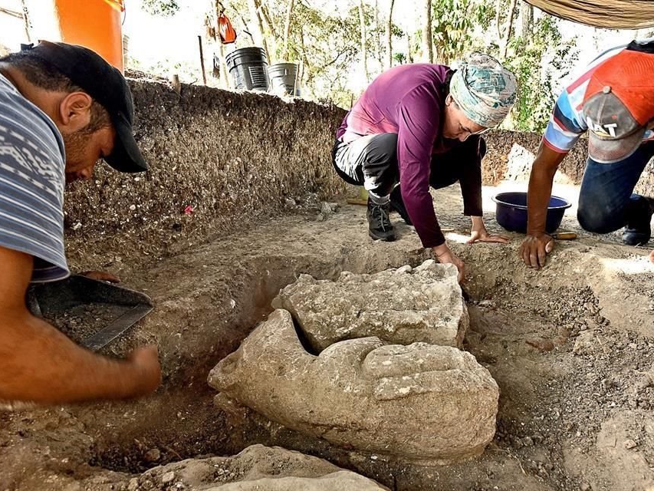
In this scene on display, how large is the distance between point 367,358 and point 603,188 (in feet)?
6.11

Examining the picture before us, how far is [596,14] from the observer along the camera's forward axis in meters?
3.24

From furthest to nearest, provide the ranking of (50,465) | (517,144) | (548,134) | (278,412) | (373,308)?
(517,144), (548,134), (373,308), (278,412), (50,465)

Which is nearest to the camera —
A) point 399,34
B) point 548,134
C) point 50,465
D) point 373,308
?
point 50,465

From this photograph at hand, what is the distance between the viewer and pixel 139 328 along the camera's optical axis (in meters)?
1.39

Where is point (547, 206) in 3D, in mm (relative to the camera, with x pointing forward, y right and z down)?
(2017, 1113, -195)

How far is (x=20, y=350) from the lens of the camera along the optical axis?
2.25ft

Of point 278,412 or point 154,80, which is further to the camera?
point 154,80

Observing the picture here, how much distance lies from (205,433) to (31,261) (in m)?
0.80

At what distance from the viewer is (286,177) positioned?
3.12 metres

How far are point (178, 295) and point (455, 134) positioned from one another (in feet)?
4.60

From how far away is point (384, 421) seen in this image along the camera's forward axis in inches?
41.5

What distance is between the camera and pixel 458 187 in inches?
187

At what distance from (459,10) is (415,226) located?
597 cm

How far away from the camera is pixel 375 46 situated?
12.0 meters

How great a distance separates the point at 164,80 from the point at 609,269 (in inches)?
93.2

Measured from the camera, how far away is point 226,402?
133 centimetres

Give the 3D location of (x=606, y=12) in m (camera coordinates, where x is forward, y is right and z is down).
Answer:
(3.19, 2.24, -1.87)

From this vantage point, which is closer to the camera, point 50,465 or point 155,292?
point 50,465

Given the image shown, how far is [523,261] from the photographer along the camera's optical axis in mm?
2006

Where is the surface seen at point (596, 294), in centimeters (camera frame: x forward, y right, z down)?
(177, 120, 22)

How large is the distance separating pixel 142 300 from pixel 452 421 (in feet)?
3.61

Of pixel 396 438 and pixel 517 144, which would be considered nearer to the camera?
pixel 396 438
